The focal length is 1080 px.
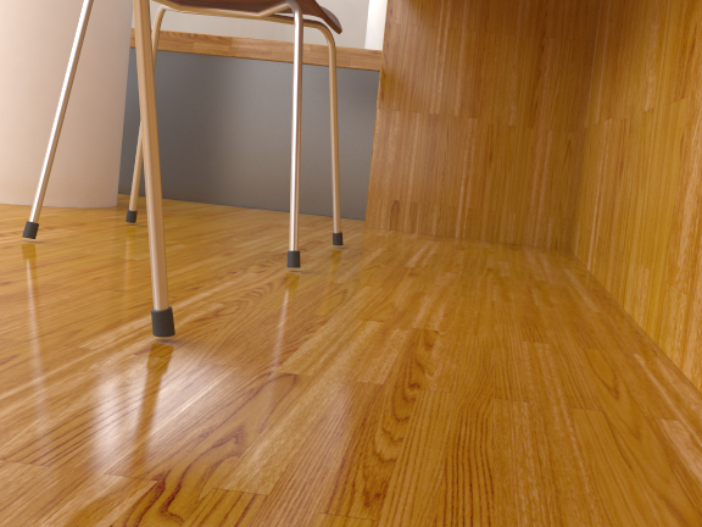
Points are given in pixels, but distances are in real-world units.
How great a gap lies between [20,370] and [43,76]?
1.44m

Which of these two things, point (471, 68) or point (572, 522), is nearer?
point (572, 522)

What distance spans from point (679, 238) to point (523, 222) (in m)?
1.31

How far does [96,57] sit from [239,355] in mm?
1425

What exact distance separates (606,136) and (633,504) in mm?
1340

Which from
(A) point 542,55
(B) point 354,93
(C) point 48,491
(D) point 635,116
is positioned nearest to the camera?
(C) point 48,491

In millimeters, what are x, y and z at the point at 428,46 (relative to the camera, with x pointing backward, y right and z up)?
(-2326, 168, 469)

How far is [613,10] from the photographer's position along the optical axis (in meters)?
1.92

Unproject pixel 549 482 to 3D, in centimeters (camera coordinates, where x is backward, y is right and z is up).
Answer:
(-58, 11, -12)

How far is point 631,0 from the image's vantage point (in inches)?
64.8

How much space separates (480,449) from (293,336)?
34cm

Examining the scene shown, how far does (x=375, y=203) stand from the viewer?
237 centimetres

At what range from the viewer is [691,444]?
0.69 metres

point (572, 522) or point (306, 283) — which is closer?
point (572, 522)

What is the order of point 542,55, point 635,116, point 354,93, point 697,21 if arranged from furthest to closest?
point 354,93 > point 542,55 > point 635,116 > point 697,21

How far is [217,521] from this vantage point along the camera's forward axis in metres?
0.47

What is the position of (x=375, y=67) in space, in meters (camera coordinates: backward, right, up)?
(-2.59, 0.06, 0.47)

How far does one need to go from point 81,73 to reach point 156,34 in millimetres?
374

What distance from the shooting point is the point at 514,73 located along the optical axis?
2309mm

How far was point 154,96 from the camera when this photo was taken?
815mm

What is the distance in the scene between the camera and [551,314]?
4.10ft

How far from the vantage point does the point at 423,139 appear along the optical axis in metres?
2.35

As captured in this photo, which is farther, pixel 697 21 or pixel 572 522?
pixel 697 21
